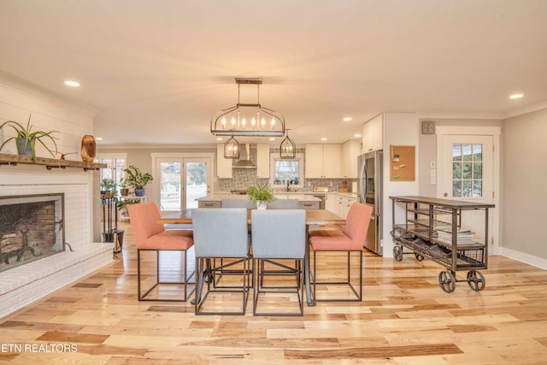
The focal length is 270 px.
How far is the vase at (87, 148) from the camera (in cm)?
355.9
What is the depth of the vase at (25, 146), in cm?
274.4
